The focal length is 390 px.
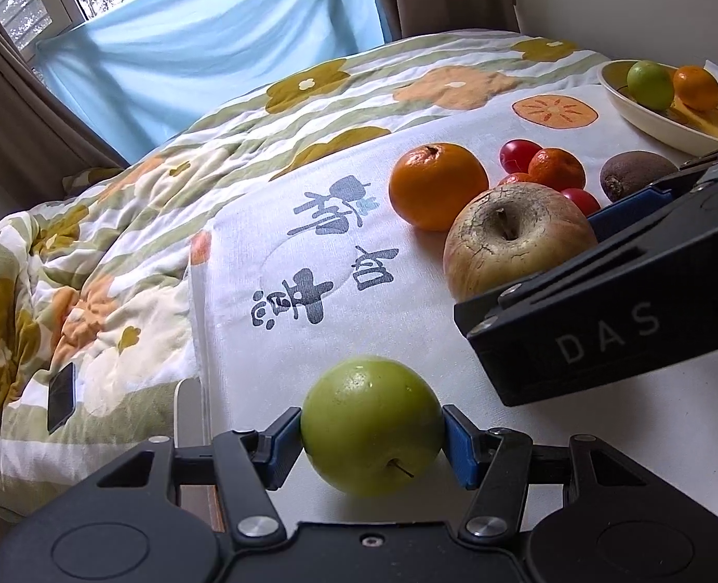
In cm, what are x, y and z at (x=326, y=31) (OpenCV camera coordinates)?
(-13.8, -105.7, 130.4)

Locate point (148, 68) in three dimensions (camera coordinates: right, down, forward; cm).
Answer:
(-81.4, -88.7, 115.8)

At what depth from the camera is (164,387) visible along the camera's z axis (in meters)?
0.460

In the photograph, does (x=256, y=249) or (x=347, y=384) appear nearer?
(x=347, y=384)

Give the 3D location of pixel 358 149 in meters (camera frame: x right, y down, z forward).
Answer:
(-0.001, -0.132, 0.342)

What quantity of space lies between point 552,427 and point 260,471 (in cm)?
12.2

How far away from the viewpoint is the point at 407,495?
0.475ft

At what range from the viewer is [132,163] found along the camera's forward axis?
1.379 metres

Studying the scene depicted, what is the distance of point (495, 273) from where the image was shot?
0.467 ft

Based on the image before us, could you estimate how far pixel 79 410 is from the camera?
48.4 centimetres

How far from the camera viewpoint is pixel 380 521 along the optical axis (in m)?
0.141

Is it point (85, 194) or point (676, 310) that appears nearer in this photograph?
point (676, 310)

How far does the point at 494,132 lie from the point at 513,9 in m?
1.397

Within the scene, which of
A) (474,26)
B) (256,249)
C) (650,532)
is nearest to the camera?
(650,532)

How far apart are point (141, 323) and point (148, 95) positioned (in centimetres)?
115.8

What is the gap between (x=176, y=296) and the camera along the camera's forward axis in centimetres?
59.9

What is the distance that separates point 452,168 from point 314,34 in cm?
147.4

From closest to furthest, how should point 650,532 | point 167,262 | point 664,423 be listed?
1. point 650,532
2. point 664,423
3. point 167,262

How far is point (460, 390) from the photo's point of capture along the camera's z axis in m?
0.170

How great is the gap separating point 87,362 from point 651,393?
2.553ft

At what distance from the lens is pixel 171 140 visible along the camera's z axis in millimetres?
1087

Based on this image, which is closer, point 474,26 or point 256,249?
point 256,249

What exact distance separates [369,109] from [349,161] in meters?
0.553
